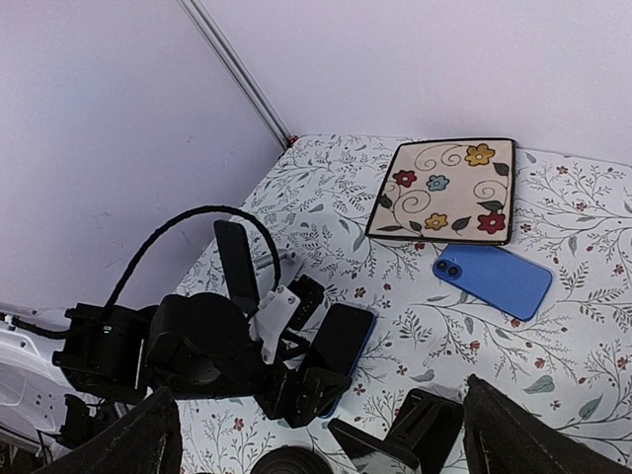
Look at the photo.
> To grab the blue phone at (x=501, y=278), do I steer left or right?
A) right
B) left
A)
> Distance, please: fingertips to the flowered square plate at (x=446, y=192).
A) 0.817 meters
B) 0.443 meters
B)
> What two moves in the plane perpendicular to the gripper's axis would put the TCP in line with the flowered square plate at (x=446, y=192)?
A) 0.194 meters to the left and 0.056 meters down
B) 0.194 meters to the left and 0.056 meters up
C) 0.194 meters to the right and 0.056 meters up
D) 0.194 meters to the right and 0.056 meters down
D)
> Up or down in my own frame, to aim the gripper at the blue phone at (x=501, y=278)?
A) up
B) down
B)
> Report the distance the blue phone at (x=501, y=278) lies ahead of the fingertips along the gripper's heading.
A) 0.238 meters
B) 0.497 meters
A)
